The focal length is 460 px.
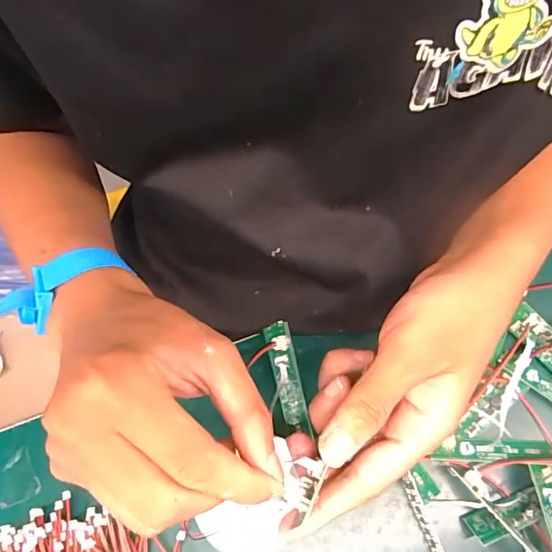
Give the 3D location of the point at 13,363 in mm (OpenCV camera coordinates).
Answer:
(-455, 160, 821)

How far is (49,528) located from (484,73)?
355mm

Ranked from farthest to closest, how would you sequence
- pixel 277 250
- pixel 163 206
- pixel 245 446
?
1. pixel 163 206
2. pixel 277 250
3. pixel 245 446

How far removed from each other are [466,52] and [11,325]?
864mm

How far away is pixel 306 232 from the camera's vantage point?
1.036 feet

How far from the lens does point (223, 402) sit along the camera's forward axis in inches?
7.41

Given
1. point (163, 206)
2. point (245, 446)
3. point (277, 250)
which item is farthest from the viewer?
point (163, 206)

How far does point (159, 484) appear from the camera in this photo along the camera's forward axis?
6.25 inches

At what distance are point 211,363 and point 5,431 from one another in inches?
8.71

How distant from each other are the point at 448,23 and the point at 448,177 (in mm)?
94

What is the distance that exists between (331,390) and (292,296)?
135mm

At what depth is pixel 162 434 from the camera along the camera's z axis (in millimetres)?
160

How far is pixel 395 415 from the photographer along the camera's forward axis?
197 millimetres

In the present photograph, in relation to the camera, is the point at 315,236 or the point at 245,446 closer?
the point at 245,446

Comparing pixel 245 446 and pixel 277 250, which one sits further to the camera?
pixel 277 250

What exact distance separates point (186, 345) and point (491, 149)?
19.3 centimetres

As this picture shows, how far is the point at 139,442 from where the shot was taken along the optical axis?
16.1 cm

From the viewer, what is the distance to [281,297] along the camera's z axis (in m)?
0.348

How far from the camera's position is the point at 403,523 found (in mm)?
276

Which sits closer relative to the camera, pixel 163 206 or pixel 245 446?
pixel 245 446

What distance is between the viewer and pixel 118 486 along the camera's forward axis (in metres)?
0.159

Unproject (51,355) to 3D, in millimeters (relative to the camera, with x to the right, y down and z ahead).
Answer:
(-395, 148, 830)

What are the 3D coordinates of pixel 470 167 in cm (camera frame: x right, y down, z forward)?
(11.3, -6.0, 26.5)
